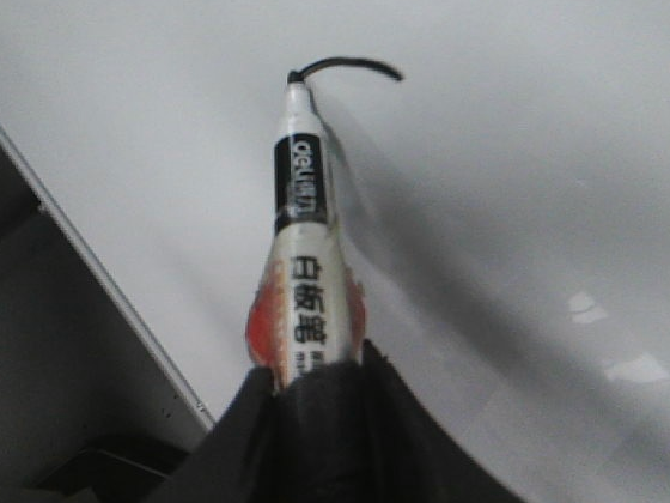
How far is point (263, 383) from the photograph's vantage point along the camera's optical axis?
4.21 inches

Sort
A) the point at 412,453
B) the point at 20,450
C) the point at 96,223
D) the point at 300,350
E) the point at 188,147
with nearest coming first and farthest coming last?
the point at 412,453 → the point at 300,350 → the point at 188,147 → the point at 96,223 → the point at 20,450

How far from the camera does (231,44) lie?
18.2 cm

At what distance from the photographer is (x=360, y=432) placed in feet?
0.295

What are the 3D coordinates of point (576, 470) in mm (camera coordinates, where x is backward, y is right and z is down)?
(-154, 62, 56)

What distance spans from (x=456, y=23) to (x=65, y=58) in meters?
0.202

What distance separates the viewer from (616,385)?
5.38 inches

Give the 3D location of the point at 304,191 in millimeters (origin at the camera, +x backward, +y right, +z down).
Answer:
(-135, -7, -14)

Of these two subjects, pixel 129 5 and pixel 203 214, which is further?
pixel 203 214

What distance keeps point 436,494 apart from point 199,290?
0.214m

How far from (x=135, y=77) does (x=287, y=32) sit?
9.1 centimetres

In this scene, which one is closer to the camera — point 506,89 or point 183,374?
point 506,89

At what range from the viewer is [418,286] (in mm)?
169

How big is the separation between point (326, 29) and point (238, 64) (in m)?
0.041

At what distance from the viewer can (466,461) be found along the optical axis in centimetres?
8.1

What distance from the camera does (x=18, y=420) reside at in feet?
3.367

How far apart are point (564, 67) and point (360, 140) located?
0.058 metres

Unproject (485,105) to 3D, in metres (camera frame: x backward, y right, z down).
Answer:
(-0.131, 0.033, -0.032)

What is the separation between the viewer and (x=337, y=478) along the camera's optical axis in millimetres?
88

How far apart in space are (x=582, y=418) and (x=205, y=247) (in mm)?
160

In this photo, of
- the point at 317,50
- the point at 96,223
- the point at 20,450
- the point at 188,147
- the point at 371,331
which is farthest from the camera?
the point at 20,450

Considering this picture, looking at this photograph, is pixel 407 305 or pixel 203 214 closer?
pixel 407 305

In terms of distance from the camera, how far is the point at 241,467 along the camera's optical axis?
0.077m
